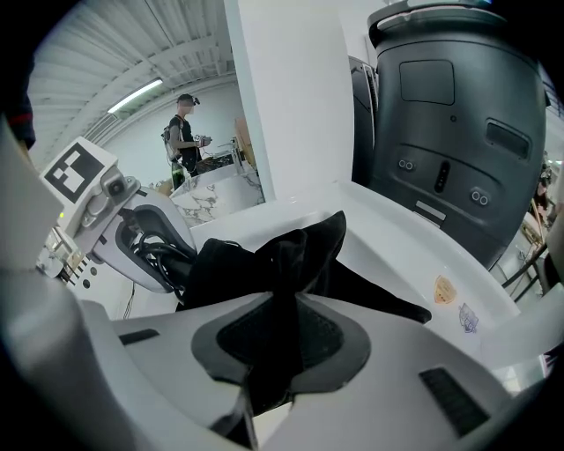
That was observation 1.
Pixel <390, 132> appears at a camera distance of 30.5 cm.
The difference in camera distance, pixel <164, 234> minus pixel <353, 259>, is -9.4 cm.
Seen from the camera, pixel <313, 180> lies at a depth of 32.4 cm.
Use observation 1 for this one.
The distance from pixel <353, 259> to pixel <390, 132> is 43.1 cm.
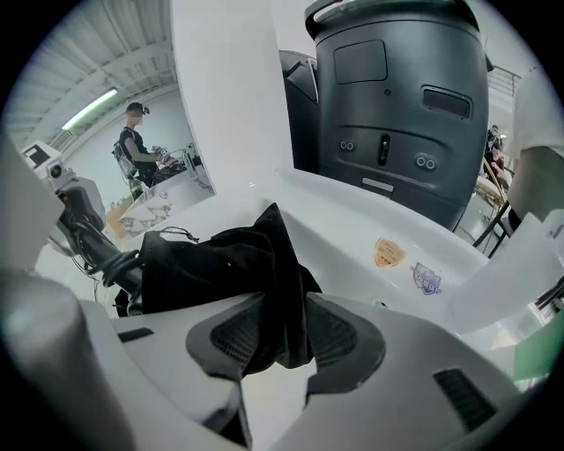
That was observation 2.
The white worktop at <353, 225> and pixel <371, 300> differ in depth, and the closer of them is pixel <371, 300>.
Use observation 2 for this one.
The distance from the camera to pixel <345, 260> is 15.7 cm.
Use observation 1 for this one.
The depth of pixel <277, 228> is 27.0 cm.
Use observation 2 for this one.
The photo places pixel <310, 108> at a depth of 58.9 cm.
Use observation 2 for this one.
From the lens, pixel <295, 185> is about 30.2 cm away.
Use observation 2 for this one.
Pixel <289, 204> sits 25.1 cm from the camera.
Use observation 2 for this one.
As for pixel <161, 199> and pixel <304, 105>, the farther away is pixel <304, 105>.
